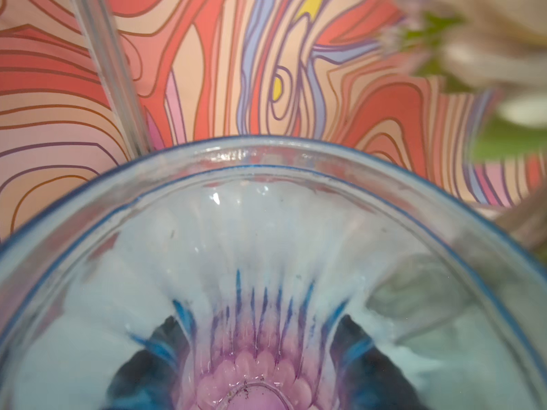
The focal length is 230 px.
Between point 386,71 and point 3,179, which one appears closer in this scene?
point 3,179

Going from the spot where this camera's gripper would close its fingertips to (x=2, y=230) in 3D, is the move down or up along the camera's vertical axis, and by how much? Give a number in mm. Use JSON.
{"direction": "up", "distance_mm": 21}

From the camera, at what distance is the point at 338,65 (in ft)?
1.113

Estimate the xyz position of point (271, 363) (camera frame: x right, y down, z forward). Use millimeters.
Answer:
(-1, 45, 70)

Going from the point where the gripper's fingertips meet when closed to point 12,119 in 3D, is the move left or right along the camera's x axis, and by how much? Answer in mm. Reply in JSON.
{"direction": "left", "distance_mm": 294}

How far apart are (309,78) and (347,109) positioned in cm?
7.7

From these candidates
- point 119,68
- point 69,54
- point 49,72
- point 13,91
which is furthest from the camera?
point 119,68

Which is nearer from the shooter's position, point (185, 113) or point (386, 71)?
point (386, 71)

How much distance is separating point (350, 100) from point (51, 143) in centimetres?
43.5

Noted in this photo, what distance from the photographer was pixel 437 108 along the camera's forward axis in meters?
0.360

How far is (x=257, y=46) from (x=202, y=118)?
0.494ft

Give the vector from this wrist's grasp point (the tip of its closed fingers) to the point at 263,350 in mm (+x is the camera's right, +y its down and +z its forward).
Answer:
(-4, 87, 136)

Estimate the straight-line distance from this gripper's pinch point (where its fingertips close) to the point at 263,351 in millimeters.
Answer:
162

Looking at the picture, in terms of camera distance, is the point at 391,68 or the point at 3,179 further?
the point at 391,68

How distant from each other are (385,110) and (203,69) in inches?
11.57

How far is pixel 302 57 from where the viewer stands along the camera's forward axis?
339mm

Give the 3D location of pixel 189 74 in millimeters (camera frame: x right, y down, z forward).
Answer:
(-139, -201, 368)

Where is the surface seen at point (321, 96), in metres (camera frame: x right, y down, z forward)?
(0.074, -0.160, 0.368)

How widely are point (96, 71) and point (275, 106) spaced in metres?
0.288

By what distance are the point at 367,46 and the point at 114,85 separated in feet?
1.297

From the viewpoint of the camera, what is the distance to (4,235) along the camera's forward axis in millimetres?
248

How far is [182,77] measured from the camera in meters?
0.371

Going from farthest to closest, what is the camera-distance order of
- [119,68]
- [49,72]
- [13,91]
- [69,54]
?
[119,68] → [69,54] → [49,72] → [13,91]

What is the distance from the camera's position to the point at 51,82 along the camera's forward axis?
0.276 metres

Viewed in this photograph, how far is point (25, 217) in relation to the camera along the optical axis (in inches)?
10.57

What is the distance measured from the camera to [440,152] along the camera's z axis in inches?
15.70

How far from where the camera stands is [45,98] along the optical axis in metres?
0.272
